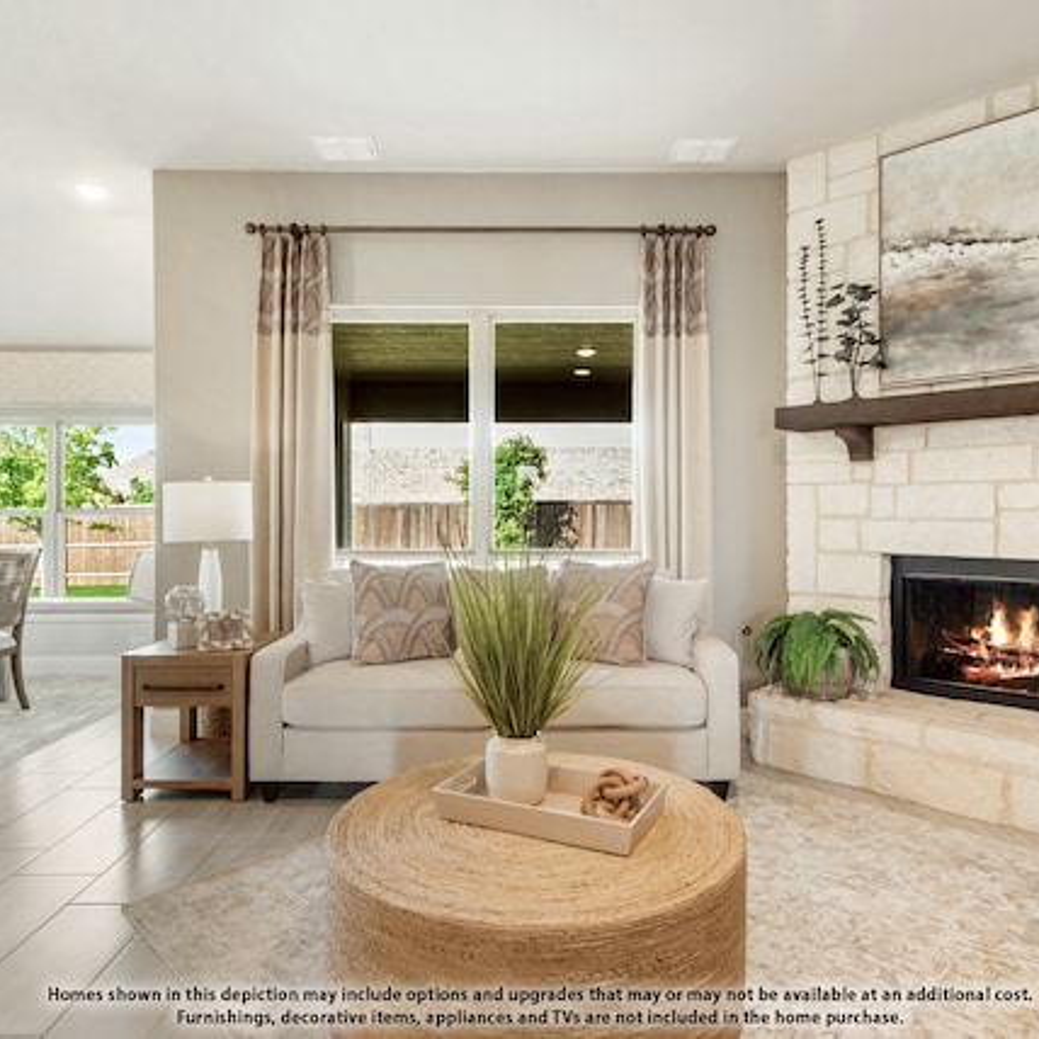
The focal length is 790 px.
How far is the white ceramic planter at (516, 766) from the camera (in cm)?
179.1
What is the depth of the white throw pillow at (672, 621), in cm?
337.7
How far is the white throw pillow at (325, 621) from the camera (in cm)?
337.7
